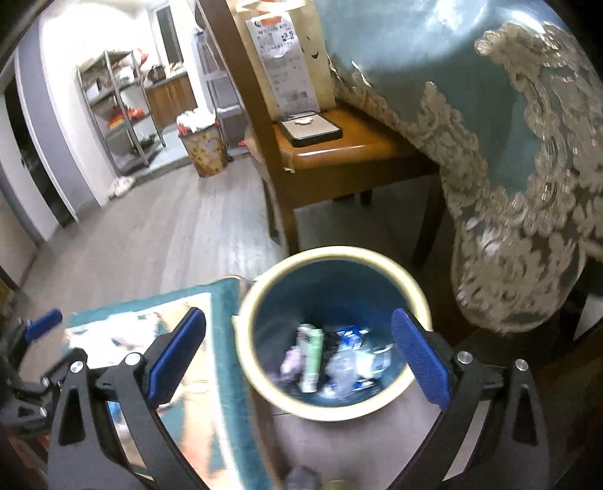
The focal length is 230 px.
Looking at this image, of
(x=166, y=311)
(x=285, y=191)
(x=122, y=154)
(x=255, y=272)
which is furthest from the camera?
(x=122, y=154)

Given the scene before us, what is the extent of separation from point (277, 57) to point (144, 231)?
1.04 m

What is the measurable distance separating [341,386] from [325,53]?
0.65 metres

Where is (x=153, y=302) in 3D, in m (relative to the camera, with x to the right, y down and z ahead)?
(-0.287, 0.111, 0.383)

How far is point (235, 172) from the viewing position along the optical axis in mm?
1210

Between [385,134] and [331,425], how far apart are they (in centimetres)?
56.6

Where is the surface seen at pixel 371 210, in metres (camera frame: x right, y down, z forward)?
(0.270, -0.135, 0.829)

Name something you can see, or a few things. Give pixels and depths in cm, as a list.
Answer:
- teal bin (415, 290): 29.6 cm

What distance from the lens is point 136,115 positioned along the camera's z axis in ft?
4.79

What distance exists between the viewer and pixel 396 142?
296 millimetres

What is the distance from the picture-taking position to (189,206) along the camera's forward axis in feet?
3.45

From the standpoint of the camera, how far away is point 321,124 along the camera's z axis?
344 mm

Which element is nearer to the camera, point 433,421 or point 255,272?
point 433,421

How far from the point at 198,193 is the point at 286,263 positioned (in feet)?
3.17

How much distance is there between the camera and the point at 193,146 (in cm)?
108.4

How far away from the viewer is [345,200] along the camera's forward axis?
888 mm

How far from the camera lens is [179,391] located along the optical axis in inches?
10.42

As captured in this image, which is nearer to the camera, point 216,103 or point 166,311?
point 166,311
